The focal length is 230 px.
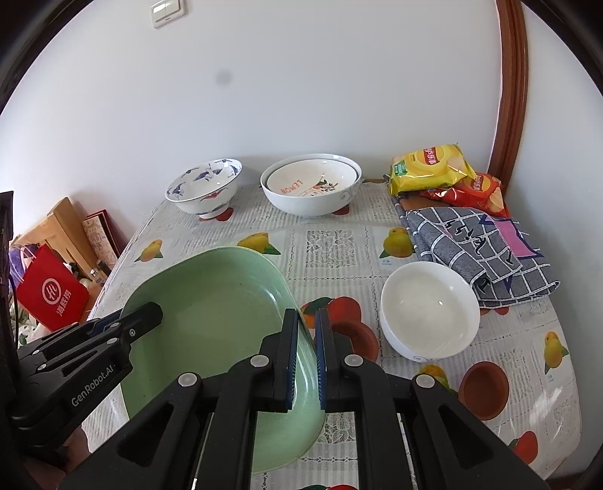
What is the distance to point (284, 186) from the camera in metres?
0.484

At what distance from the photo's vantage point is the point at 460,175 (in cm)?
34.8

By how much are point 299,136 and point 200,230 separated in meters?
0.305

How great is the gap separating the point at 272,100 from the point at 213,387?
53.5 centimetres

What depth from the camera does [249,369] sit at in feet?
0.236

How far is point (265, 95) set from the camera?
0.418 metres

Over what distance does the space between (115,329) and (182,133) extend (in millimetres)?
551

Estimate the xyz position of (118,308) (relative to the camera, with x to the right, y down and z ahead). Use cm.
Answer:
(-35.2, 9.5, 32.2)

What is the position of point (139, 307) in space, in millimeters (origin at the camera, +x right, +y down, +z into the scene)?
(-126, 38, 139)

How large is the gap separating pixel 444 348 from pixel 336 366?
20.6cm

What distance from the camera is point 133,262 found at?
403mm

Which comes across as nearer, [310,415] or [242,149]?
[310,415]

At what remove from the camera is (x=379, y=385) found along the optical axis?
0.209 feet

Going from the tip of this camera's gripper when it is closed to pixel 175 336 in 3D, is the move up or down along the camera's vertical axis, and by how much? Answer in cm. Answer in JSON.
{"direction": "down", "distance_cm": 2.6}

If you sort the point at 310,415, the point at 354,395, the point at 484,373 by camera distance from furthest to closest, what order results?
1. the point at 484,373
2. the point at 310,415
3. the point at 354,395

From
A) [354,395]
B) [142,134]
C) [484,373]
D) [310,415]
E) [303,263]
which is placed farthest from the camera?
[142,134]

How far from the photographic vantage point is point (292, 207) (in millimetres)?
391

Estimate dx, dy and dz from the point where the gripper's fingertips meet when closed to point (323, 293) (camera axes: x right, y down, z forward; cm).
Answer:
(2.2, 1.2, 18.9)

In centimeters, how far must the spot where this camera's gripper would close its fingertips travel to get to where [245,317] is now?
5.3

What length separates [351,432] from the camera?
18.8 cm

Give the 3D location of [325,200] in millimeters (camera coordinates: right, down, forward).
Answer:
(31, -93, 372)

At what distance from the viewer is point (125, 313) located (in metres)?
0.132

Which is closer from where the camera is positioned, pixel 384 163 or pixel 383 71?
pixel 383 71

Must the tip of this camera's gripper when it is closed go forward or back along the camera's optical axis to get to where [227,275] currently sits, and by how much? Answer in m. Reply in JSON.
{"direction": "forward", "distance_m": 0.032}

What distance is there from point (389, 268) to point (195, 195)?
460 mm

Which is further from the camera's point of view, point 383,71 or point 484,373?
point 383,71

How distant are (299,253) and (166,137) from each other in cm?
48.0
